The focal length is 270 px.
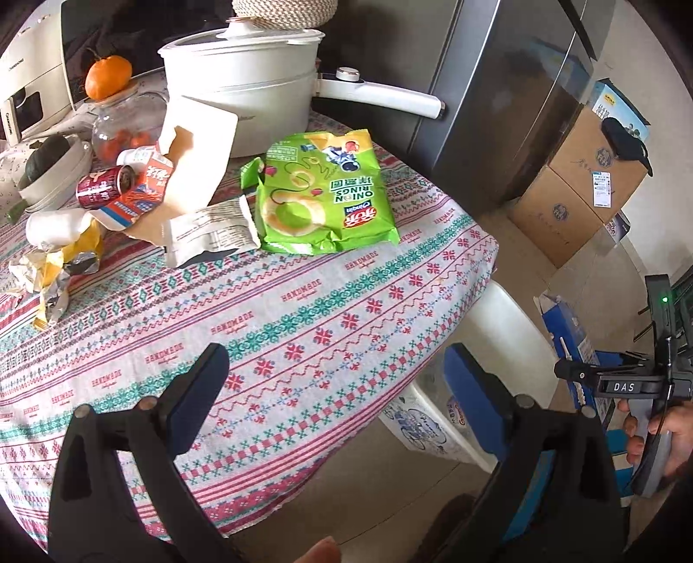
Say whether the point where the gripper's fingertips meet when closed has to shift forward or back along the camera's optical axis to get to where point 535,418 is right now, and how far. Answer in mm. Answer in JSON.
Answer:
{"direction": "back", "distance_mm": 74}

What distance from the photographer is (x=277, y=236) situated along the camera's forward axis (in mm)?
249

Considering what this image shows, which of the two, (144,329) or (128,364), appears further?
(144,329)

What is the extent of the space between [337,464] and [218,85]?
617 mm

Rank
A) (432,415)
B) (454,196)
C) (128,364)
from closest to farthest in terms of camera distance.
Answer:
(128,364)
(432,415)
(454,196)

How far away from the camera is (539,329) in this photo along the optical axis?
25.61 inches

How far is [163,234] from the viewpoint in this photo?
24.2 cm

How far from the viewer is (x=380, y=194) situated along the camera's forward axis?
0.27 metres

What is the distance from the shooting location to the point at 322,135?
325 millimetres

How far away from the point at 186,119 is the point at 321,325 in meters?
0.28

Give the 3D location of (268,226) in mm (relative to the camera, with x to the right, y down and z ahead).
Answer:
(-65, -45, 251)

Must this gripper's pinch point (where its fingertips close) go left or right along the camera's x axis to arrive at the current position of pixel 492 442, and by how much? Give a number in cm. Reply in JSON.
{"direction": "right", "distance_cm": 5.2}

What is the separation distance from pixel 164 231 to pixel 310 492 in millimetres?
489

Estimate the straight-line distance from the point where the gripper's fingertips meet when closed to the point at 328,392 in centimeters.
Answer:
9.3

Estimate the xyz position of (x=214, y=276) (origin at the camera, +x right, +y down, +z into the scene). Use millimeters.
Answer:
(-118, 3, 243)

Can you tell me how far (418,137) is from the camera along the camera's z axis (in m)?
0.45

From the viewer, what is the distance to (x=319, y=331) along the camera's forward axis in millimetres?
229

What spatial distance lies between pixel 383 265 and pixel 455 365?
184 mm

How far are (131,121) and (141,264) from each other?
266mm

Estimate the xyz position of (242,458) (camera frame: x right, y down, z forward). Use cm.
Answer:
(-7.1, 14.2, 15.9)

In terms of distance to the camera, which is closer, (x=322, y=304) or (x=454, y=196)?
(x=322, y=304)

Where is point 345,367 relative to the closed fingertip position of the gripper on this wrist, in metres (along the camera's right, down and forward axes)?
(0.009, 0.044, 0.083)

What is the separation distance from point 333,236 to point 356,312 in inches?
2.94

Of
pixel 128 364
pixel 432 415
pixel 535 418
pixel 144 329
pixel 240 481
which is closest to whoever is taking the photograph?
pixel 535 418

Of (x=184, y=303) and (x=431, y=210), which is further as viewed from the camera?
(x=431, y=210)

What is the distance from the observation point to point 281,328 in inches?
8.89

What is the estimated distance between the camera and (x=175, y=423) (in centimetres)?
6.3
